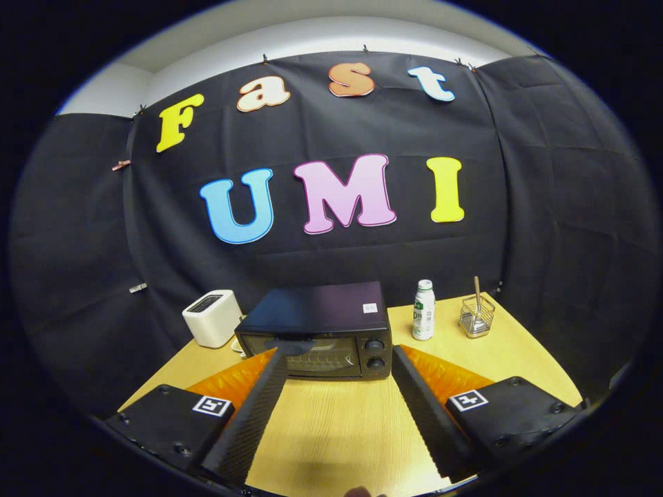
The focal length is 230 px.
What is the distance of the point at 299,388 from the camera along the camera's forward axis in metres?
0.43

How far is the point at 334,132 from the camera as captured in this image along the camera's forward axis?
0.77 metres

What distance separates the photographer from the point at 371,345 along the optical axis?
0.38 metres

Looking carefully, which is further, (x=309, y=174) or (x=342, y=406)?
(x=309, y=174)

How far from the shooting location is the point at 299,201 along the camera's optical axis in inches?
33.32

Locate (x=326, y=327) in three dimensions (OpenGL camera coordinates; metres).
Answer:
(-0.011, -0.172, -0.406)

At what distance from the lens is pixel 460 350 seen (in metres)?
0.45

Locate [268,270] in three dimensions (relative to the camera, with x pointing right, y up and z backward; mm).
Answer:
(-267, -103, -925)

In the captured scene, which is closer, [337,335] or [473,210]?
[337,335]

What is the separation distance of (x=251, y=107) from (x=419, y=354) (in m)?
1.06

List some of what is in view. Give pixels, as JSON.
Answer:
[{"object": "wooden table", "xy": [334, 427]}]

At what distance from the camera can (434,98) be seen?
0.71 meters

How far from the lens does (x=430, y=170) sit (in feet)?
2.63

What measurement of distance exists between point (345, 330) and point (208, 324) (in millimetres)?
499

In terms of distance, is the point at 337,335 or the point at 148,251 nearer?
the point at 337,335

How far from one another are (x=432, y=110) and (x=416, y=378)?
3.515ft

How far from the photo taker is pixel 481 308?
20.42 inches

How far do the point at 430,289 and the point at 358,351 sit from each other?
272mm
